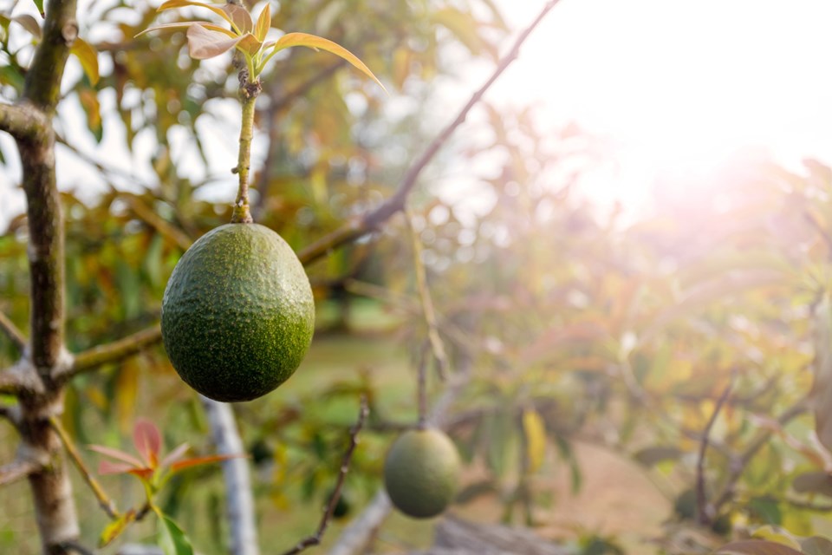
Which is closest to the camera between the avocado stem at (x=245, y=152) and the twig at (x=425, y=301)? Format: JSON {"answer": "avocado stem"}
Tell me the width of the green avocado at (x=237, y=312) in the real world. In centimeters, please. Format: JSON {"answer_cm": 10.2}
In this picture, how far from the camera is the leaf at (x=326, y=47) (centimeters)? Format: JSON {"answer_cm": 46.3}
